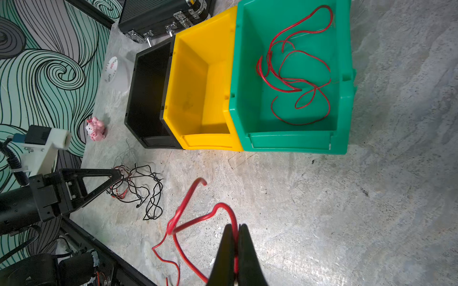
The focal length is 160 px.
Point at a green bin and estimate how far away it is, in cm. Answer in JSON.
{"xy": [264, 17], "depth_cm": 21.4}
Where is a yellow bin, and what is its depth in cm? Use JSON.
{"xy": [198, 119], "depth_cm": 30.3}
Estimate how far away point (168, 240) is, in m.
0.310
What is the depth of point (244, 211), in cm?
24.3
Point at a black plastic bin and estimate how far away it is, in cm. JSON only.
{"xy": [143, 121], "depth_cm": 33.7}
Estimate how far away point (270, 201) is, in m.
0.227
